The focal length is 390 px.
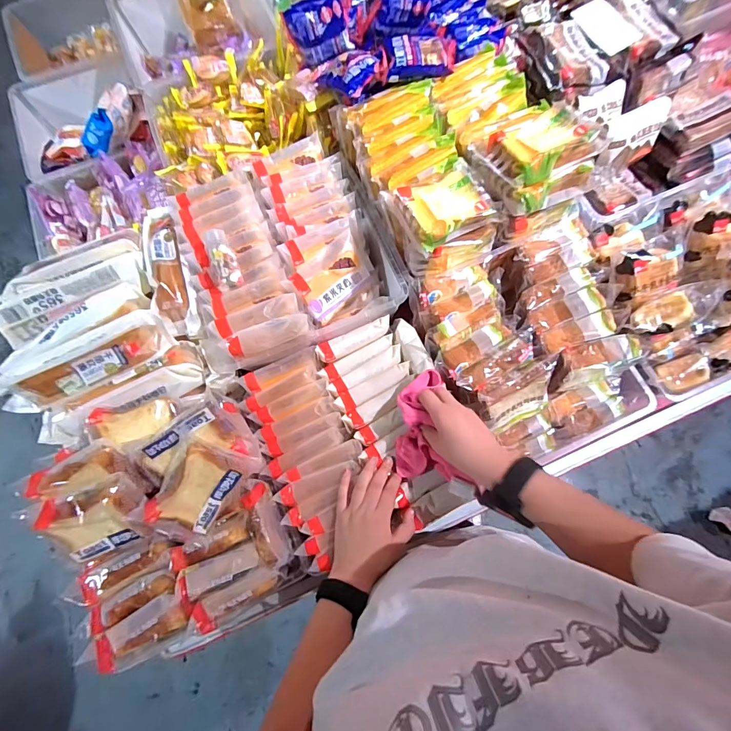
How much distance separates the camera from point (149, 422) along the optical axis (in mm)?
554

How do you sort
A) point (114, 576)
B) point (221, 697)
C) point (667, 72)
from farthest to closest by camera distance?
point (221, 697) > point (667, 72) > point (114, 576)

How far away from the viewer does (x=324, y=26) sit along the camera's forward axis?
2.004 ft

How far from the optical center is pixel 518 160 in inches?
19.56

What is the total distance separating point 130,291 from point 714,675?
70.2cm

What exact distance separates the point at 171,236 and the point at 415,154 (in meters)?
0.397

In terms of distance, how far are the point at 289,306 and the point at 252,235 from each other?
135 millimetres

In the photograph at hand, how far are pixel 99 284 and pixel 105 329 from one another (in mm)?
83

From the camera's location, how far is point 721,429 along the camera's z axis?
4.846 ft

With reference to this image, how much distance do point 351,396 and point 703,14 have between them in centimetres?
94.6

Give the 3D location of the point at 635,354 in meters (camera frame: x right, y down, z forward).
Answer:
(0.369, -0.014, 0.536)

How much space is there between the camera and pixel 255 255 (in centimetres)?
59.1

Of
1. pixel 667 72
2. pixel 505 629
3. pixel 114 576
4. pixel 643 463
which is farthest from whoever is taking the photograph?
pixel 643 463

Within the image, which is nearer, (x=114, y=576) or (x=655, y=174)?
(x=114, y=576)

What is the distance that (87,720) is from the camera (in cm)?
113.0

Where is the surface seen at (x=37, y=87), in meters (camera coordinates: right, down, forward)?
(-0.725, -0.613, 0.866)

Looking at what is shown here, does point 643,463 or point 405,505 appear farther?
point 643,463

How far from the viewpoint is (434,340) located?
1.912 feet

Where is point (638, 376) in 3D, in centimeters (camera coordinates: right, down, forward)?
(42.9, 1.7, 61.6)

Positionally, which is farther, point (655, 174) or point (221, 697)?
point (221, 697)

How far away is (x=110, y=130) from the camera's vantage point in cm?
74.9

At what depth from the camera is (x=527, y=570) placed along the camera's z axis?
322mm

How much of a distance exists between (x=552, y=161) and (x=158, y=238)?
580mm
